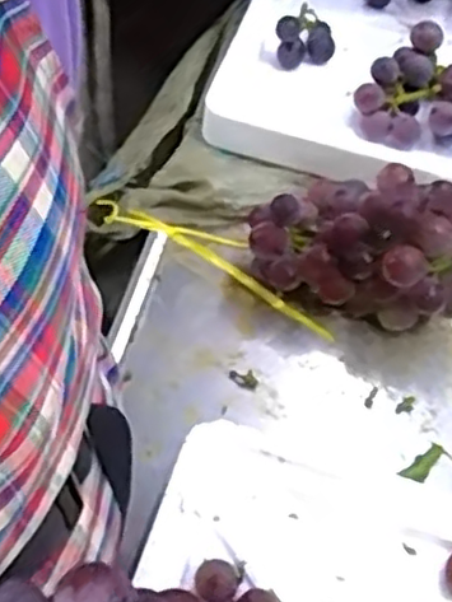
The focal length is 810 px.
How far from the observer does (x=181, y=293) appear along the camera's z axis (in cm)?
60.4

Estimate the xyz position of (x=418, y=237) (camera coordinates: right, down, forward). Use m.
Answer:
(0.130, -0.043, 0.557)

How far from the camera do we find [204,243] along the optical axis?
24.75 inches

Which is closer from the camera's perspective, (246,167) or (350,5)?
(246,167)

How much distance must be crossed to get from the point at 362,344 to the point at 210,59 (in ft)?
1.185

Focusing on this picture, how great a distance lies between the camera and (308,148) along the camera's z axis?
2.170ft

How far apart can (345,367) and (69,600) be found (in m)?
0.349

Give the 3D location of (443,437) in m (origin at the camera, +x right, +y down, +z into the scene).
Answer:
(0.144, 0.090, 0.549)

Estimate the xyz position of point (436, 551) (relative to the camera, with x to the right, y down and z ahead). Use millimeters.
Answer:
(120, 144, 476)

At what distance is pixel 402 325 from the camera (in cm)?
58.2

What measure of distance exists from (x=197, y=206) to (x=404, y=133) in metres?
0.189

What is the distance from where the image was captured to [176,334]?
578mm

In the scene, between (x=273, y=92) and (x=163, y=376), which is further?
(x=273, y=92)

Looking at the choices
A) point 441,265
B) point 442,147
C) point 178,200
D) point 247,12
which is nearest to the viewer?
point 441,265

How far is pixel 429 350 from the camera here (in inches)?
23.39

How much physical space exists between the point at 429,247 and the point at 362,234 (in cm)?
4.5

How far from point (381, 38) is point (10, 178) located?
0.656m

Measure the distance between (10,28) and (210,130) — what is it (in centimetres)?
45.7

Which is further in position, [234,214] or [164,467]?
[234,214]

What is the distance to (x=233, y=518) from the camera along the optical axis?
0.477 m

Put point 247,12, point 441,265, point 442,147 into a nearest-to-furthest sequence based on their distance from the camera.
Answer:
1. point 441,265
2. point 442,147
3. point 247,12

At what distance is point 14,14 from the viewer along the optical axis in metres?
0.232

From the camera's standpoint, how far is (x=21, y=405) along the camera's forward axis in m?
0.256
